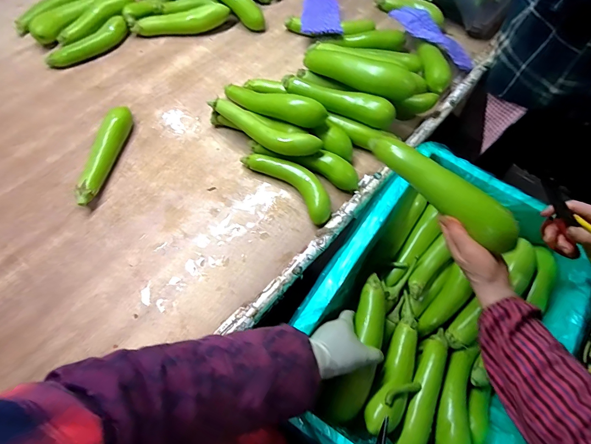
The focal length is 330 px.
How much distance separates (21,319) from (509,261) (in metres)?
0.82

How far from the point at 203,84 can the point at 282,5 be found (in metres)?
0.35

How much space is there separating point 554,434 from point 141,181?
0.70 m

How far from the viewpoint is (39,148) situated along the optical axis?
68.2 cm

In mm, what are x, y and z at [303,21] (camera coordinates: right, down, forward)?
(19, -477, 789)

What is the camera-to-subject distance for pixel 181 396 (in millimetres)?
299

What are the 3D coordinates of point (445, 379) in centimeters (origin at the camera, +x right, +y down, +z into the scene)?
(23.9, 25.0, 53.7)

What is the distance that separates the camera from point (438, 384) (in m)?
0.51

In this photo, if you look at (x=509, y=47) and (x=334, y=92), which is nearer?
(x=334, y=92)

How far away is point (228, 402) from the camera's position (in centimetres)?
32.8

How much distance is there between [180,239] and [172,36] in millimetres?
562

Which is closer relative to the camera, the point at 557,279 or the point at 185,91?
the point at 557,279

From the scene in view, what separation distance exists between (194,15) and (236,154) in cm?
40.8

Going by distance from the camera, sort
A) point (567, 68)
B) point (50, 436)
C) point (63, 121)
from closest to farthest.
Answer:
point (50, 436)
point (567, 68)
point (63, 121)

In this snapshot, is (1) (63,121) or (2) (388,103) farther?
(1) (63,121)

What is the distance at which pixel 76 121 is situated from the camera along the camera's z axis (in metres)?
0.72

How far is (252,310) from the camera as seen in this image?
52.5 cm

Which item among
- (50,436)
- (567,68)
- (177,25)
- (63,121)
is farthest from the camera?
(177,25)

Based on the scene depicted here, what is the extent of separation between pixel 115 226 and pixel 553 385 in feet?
2.19

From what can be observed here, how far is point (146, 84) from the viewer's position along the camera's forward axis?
0.76 meters

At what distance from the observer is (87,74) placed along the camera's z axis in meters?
0.77

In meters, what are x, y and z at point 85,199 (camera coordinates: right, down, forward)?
(-0.376, -0.040, 0.599)

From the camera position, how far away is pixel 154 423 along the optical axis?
10.79 inches
